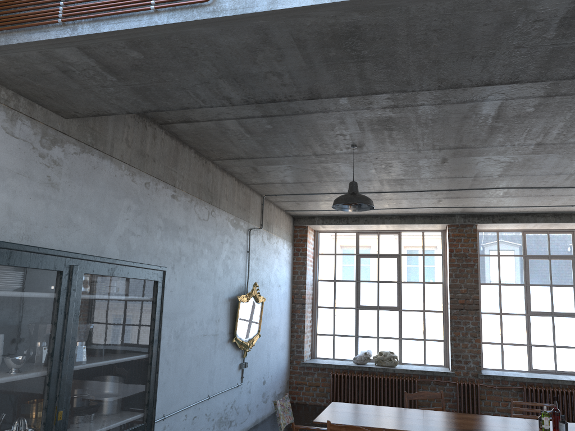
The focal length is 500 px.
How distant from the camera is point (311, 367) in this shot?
33.8ft

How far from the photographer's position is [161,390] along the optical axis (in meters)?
5.42

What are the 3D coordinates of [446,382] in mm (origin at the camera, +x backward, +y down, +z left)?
(-9463, 3175, -3025)

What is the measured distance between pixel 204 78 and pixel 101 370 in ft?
7.06

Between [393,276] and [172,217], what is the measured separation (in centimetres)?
652

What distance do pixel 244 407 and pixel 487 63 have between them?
6.56 meters

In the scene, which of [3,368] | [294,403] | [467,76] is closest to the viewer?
[3,368]

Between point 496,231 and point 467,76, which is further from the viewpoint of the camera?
point 496,231

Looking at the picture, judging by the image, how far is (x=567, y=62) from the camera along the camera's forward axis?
9.28 ft

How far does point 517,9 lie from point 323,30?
0.93 metres

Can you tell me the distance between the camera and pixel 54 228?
3.89 m

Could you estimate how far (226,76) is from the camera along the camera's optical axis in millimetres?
3163

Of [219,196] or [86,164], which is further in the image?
[219,196]

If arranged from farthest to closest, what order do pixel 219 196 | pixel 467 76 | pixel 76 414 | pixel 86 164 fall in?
pixel 219 196, pixel 86 164, pixel 76 414, pixel 467 76

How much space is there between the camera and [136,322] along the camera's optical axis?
156 inches

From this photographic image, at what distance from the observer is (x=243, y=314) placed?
25.0ft

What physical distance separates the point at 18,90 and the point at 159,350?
2.29m

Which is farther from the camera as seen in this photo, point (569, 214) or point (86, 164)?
point (569, 214)

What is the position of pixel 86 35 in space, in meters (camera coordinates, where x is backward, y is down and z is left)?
(-2.73, -0.99, 1.10)

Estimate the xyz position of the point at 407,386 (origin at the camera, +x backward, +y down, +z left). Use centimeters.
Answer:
(-975, 335, -235)

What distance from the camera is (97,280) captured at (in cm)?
350

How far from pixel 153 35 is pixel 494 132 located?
3.94 metres

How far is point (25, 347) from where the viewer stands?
2.86 meters
